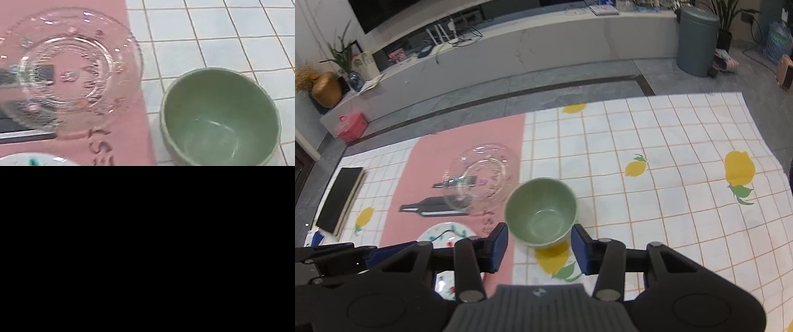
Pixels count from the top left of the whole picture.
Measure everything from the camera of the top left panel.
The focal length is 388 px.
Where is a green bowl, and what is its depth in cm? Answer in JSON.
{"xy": [220, 122], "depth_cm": 35.2}
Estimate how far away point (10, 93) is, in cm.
34.2
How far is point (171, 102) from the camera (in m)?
0.316
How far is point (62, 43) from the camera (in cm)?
38.7
